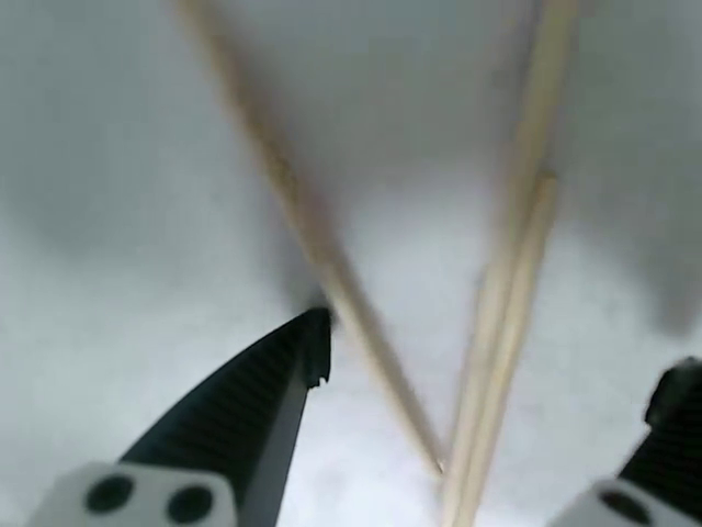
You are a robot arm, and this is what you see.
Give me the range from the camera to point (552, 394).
128 mm.
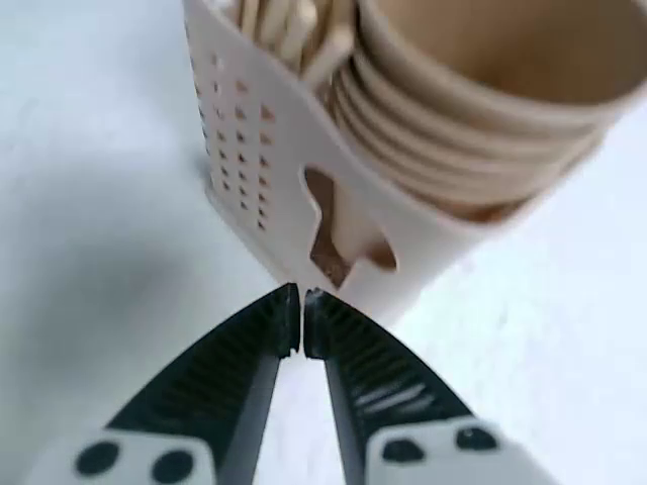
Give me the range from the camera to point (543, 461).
251 mm.
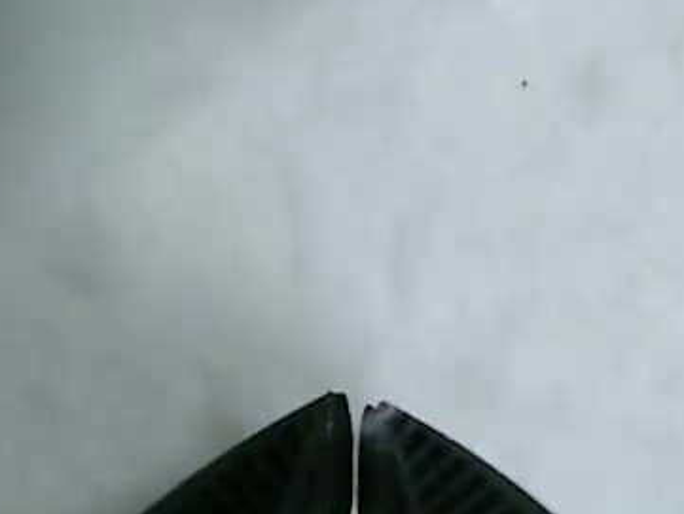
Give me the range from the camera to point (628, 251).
141 mm.
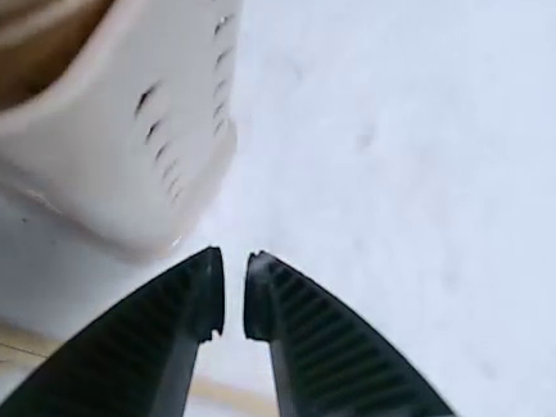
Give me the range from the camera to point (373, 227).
230 mm.
